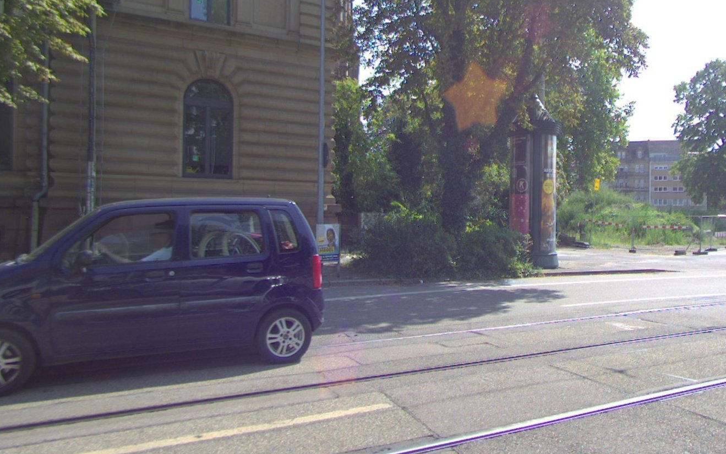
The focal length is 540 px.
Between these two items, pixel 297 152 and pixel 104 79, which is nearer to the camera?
pixel 104 79

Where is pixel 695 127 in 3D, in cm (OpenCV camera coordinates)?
(3872, -1114, 5880)

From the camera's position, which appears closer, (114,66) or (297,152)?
(114,66)

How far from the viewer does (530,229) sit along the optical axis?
16.0 m

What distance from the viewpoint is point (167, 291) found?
17.2ft

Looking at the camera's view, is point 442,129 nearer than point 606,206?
Yes

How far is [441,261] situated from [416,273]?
0.85 meters

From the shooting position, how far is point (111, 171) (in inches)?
662

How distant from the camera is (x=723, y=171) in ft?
183

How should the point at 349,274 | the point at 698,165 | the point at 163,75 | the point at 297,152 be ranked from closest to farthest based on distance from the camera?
the point at 349,274
the point at 163,75
the point at 297,152
the point at 698,165

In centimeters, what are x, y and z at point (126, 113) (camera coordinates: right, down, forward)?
(-689, -322, 1696)

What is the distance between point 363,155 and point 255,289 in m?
18.0

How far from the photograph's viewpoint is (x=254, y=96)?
1819 cm

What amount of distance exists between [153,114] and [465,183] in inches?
378

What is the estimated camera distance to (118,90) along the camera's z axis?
1678 centimetres

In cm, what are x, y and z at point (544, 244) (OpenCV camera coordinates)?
(559, 51, 1612)

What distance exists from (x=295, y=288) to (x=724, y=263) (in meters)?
17.0

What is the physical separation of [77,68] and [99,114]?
1329 mm

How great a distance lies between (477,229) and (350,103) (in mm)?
10156

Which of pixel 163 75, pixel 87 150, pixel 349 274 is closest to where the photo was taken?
pixel 349 274

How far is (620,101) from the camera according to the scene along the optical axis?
112ft

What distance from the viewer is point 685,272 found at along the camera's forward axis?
1378 cm

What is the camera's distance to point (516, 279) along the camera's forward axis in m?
12.4
